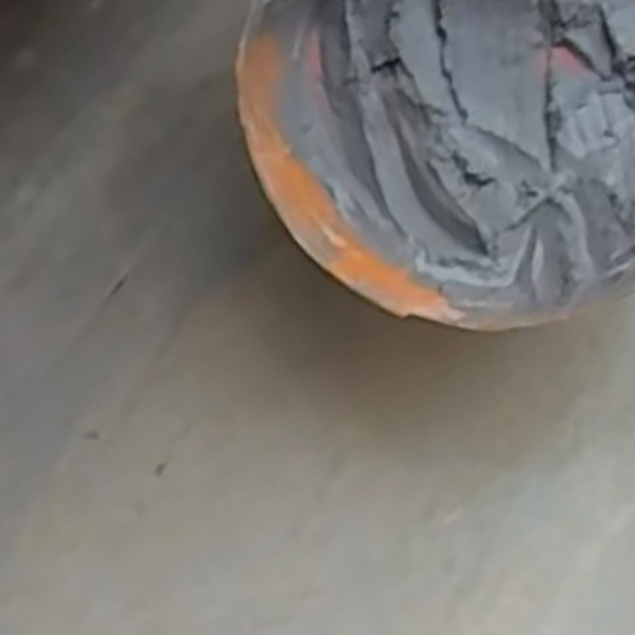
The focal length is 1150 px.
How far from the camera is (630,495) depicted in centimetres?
41.8

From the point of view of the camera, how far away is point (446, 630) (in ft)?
1.315

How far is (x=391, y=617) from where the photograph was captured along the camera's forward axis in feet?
1.318

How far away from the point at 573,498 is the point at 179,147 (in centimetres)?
21.4

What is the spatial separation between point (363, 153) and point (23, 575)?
7.48 inches

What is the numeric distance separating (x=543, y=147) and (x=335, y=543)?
0.515ft

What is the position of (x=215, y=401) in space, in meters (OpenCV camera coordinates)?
(-0.038, 0.031, 0.437)

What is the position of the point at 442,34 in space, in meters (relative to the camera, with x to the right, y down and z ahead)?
(0.042, -0.095, 0.379)

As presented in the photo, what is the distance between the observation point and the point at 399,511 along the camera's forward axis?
1.360 feet

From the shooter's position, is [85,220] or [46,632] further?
[85,220]

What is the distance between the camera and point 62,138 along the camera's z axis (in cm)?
49.1

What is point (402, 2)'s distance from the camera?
38.0 centimetres

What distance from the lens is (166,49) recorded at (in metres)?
0.507

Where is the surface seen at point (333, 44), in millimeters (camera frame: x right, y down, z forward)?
(5, -93, 388)

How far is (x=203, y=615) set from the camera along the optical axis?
0.408 metres

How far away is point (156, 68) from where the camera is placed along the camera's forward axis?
50.3 cm

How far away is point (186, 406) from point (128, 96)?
145 mm

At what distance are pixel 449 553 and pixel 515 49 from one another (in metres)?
0.176

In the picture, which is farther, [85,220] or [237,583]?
[85,220]

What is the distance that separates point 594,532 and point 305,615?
106 mm
